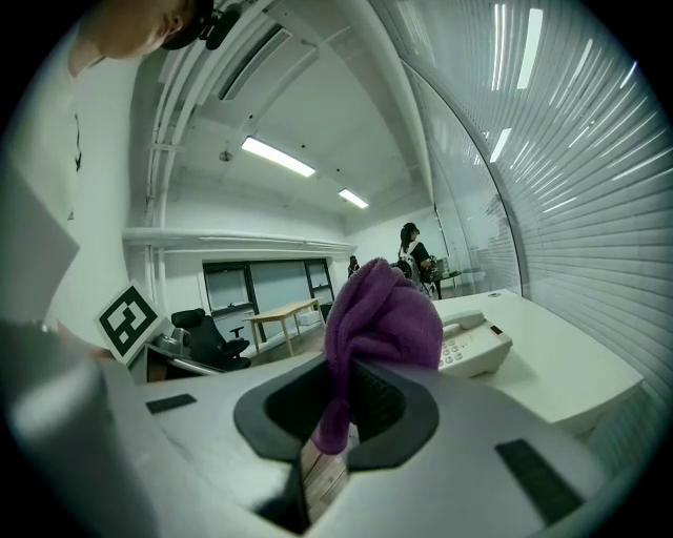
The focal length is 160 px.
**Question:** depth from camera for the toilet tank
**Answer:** no toilet tank in view

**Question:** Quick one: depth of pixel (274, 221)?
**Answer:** 330 cm

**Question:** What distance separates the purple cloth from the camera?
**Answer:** 10 cm

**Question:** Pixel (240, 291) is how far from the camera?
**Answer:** 281 cm

